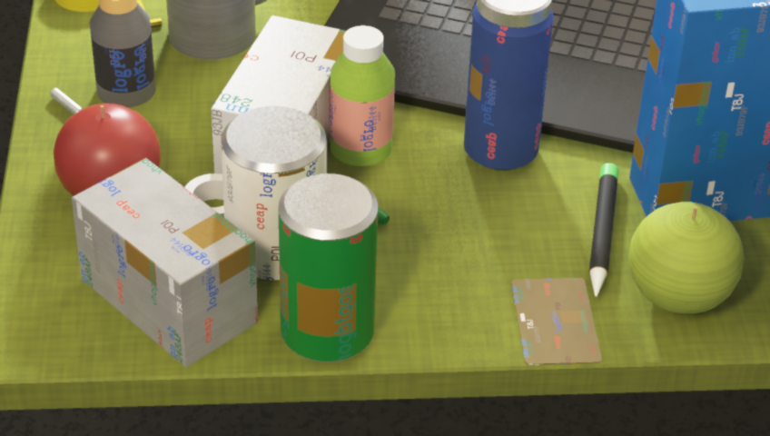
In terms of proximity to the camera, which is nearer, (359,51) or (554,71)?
(359,51)

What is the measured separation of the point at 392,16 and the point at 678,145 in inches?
13.23

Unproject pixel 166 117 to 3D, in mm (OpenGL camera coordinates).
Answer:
(-177, 82, -1393)

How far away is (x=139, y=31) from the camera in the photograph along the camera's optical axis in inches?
53.64

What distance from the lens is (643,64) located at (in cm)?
144.4

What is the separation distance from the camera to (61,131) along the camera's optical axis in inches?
50.39

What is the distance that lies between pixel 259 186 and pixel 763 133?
374mm

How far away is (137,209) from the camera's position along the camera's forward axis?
118.6 centimetres

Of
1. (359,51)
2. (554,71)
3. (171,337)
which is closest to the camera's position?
(171,337)

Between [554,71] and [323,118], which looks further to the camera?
[554,71]

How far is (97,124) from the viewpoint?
1266mm

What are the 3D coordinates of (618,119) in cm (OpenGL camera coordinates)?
(18.9, 8.0, -138.7)

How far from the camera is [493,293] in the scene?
1247mm

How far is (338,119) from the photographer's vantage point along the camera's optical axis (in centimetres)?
133.2

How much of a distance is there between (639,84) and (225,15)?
0.349 metres

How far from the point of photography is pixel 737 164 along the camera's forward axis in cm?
127.6

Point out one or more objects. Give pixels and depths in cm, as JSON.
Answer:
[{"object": "marker", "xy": [603, 225], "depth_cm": 128.5}]

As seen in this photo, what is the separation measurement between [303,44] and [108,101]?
0.565 feet
